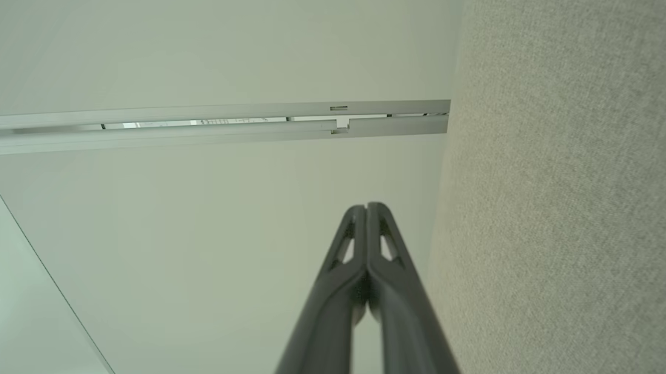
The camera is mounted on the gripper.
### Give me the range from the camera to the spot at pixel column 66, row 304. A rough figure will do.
Around 98 cm.

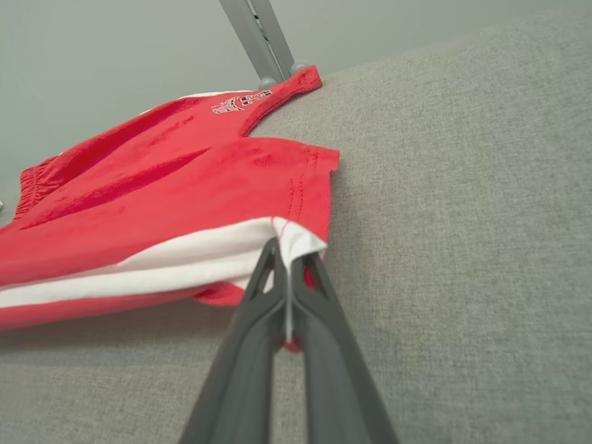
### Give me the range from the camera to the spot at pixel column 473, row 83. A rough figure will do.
Around 22 cm.

